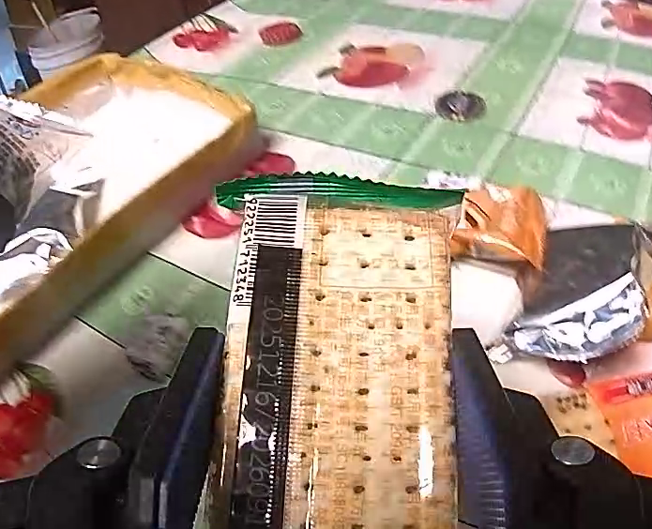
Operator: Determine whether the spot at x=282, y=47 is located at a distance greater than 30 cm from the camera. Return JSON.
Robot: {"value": true}
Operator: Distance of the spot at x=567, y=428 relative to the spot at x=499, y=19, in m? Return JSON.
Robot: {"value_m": 0.435}
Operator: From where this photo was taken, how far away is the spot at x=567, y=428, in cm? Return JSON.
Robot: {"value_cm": 20.0}
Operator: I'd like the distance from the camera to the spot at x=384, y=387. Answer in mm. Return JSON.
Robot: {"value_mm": 110}
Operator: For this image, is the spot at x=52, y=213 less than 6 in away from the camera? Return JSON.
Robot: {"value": false}
